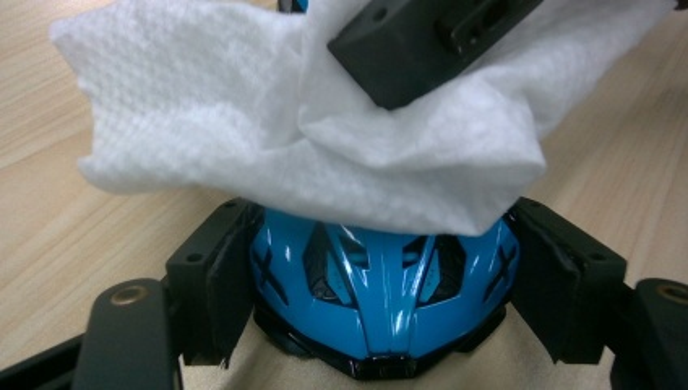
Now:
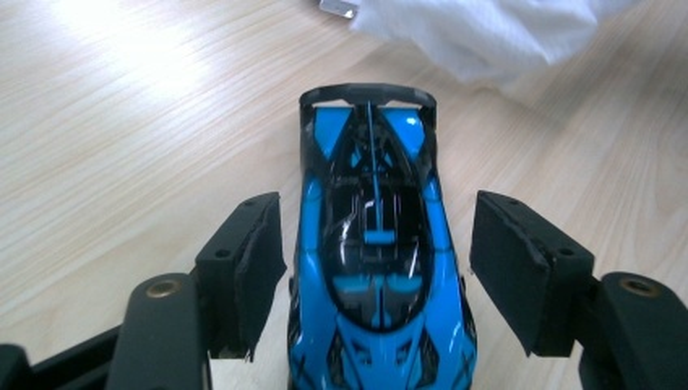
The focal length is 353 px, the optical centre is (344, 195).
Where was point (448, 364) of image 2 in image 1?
[482, 269]
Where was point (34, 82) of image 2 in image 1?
out of view
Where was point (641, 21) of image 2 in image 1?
out of view
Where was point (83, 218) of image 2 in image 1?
[6, 117]
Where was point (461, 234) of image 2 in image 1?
hidden
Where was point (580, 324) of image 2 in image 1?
on the gripper
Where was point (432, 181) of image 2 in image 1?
hidden
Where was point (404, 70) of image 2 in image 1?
out of view
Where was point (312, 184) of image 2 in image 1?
hidden
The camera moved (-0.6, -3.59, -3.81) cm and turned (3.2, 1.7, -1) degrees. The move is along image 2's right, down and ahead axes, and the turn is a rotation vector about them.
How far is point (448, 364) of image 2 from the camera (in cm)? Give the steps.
Same point in image 1: (482, 269)
Lens distortion: small
Without the rotation = (482, 269) rotated by (-3.2, -1.7, 1) degrees = (470, 291)
Disparity in y = 291 - 364 = -73 px
Pixels from centre = 291 - 195 = 96 px
Depth = (focal length × move down - pixels from centre × move ahead) / disparity = (353 × (-3.59) - 96 × (-3.81)) / (-73) = (-1267.27 - (-365.76)) / (-73) = -901.51 / (-73) = 12.3 cm
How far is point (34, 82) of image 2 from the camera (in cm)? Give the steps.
Same point in image 1: out of view, so can't triangulate
Depth by eye ≈ 22.1 cm
